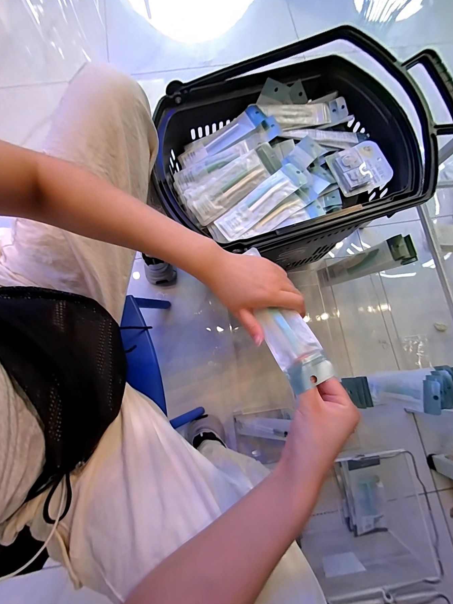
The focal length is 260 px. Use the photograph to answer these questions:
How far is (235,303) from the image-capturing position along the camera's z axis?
0.302m

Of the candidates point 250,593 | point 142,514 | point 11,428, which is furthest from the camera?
point 142,514

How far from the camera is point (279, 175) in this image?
48.8cm

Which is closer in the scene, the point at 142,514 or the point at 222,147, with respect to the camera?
the point at 142,514

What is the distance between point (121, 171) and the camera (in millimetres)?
381

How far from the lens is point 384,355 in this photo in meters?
0.740

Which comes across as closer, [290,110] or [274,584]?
[274,584]

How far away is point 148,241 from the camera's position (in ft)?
0.949

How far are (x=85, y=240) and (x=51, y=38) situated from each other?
2110 mm

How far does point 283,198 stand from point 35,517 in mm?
590

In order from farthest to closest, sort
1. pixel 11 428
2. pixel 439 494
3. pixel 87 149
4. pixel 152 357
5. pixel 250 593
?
pixel 439 494 > pixel 152 357 > pixel 87 149 > pixel 11 428 > pixel 250 593

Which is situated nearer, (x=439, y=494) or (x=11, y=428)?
(x=11, y=428)

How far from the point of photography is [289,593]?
0.254m

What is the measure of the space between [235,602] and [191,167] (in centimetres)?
62.3

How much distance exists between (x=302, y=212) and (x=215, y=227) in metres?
0.169

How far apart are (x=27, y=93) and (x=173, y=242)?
1.213 meters

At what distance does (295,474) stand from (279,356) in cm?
11.3

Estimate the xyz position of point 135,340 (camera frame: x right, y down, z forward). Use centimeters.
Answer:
(-17.6, 7.5, 50.0)

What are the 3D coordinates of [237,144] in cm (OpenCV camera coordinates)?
(2.3, -32.1, 52.5)

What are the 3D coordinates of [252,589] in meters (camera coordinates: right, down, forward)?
(0.022, 0.238, 0.208)

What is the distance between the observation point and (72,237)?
1.219 feet

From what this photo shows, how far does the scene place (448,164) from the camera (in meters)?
0.887

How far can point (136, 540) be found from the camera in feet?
0.879
